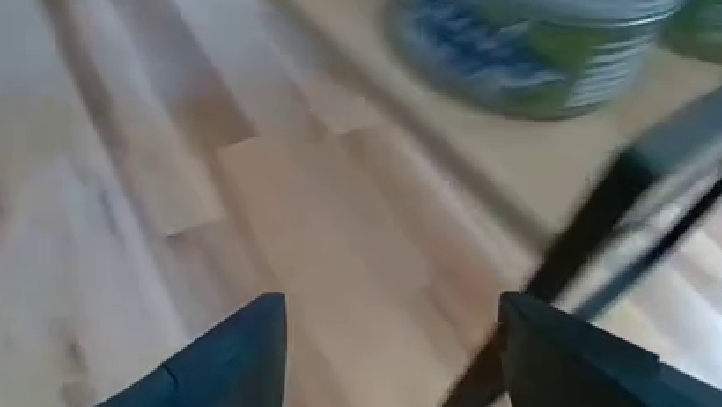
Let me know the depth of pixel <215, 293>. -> 0.281 metres.
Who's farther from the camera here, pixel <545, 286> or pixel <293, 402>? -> Pixel <293, 402>.
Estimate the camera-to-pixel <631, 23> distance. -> 0.164 metres.
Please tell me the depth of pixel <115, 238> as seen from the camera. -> 0.291 metres.
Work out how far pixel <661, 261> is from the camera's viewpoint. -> 0.343 metres.
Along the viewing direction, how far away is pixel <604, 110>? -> 0.197 metres.
